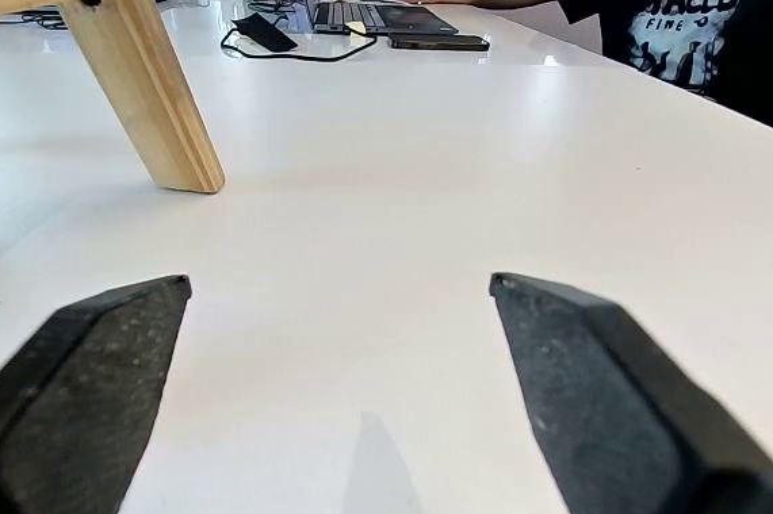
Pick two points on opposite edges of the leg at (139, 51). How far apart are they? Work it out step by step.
Physical size ≈ 4.1 cm
Opposite edges: (93, 70), (169, 40)
Apparent size = √((169 - 93)² + (70 - 40)²) = 82 px
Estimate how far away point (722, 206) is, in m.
0.250
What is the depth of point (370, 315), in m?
0.164
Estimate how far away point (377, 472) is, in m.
0.115
